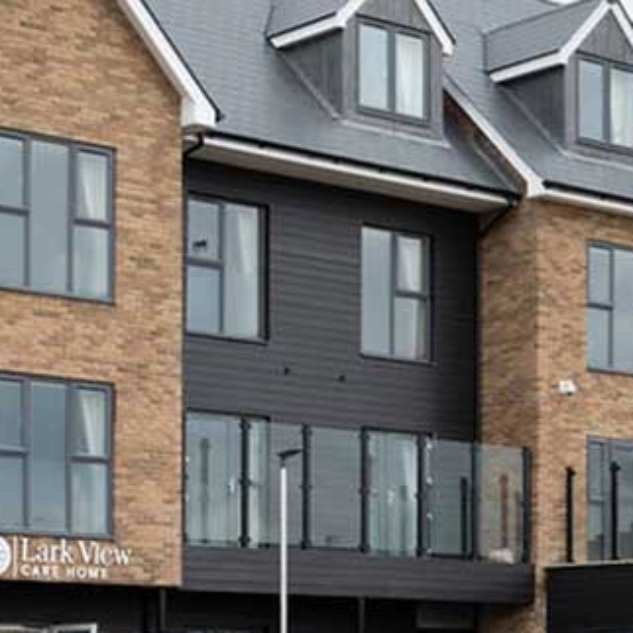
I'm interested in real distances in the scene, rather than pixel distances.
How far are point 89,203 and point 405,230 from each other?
5.89 metres

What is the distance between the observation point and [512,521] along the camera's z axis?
32.0m

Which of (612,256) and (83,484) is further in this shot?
(612,256)

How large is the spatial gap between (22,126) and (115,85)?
1.38m

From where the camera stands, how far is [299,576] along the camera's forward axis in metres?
29.6

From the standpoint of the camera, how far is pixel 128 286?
28210mm

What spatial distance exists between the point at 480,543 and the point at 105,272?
671cm

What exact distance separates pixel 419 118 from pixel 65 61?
20.8 ft

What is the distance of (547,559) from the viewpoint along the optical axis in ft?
106

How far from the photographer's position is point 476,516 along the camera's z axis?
31.7 meters

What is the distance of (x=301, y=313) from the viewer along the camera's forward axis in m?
31.2

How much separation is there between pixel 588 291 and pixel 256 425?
5.66 metres

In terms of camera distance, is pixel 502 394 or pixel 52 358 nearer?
pixel 52 358

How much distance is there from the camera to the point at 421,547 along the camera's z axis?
31.1 m

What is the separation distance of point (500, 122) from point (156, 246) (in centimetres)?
694

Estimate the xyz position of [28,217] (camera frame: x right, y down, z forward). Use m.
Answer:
(-3.19, -1.10, 27.37)

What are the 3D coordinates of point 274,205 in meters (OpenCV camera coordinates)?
(-0.53, -1.40, 30.92)

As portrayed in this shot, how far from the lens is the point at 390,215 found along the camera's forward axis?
3228cm

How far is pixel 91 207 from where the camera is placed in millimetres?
28004

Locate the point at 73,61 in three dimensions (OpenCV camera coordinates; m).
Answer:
(-2.73, -2.86, 27.70)
